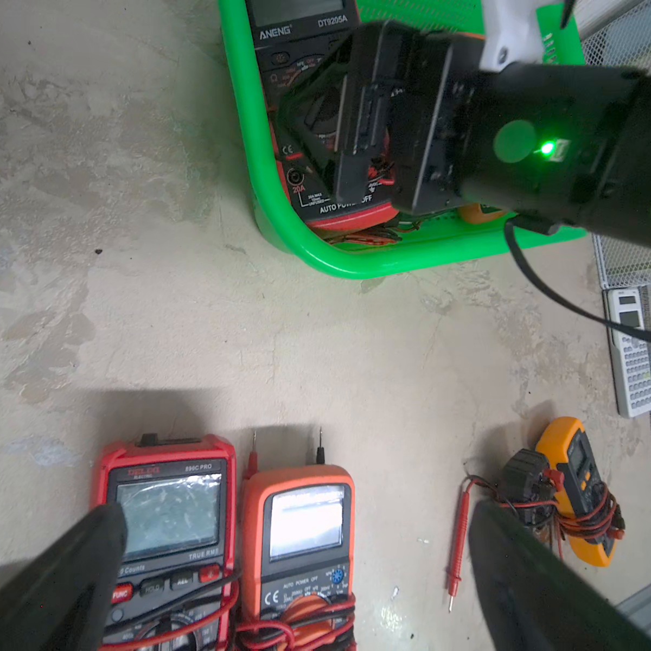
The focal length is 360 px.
Query: How much further along its pointing direction must the tool tip go to reach the level of the red-and-black multimeter at (302, 34) in cm? No need to be exact.
Result: It's 22 cm.
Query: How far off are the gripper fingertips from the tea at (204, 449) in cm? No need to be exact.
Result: The camera can't see the tea from here.
